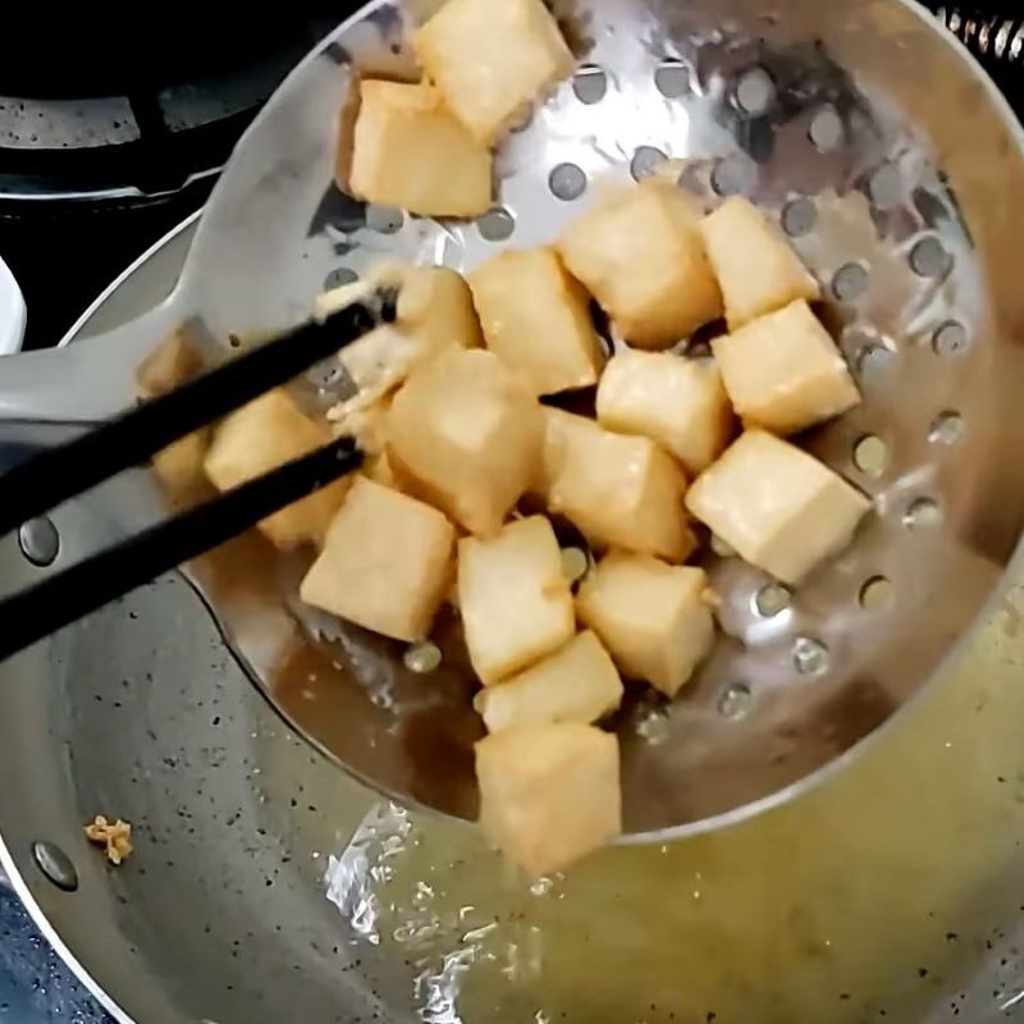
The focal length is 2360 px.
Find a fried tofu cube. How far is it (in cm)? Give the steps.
Location: (466, 438)
Opposite edges: (448, 352), (485, 535)
Size in the image = sqrt((485 - 448)**2 + (535 - 352)**2) = 187 px
Real size ~ 3.0 cm
Depth = focal length * real size / size in the image = 2360 * 3.0 / 187 = 37.9 cm
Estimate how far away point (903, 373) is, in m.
0.379
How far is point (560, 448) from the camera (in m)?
0.388
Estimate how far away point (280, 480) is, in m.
0.369
